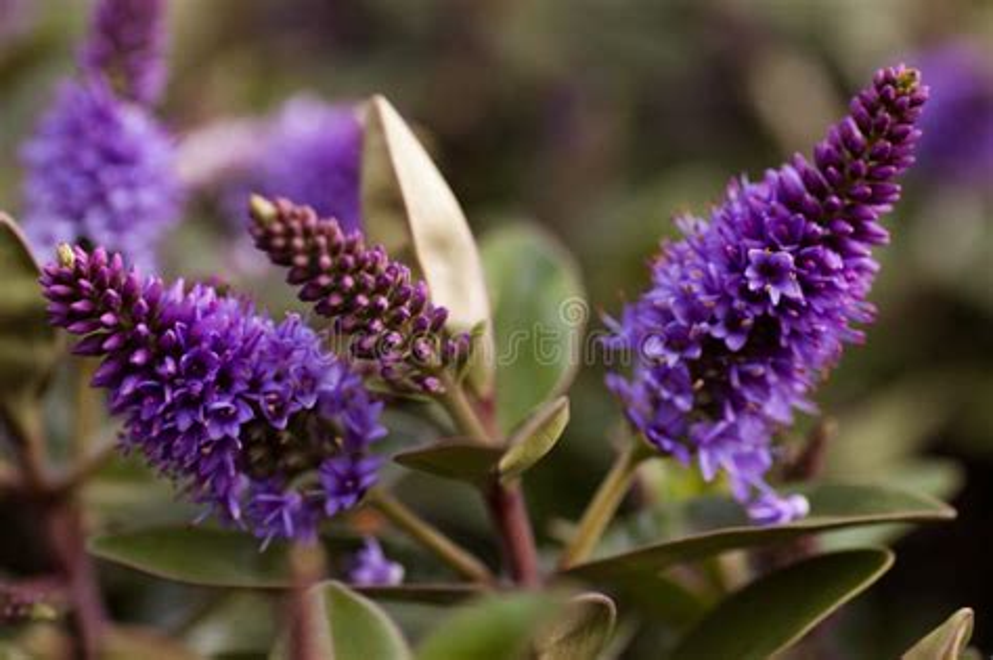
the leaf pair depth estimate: 32.5 centimeters.
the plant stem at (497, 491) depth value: 34.2 centimeters.
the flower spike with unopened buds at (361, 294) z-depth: 31.0 centimeters.
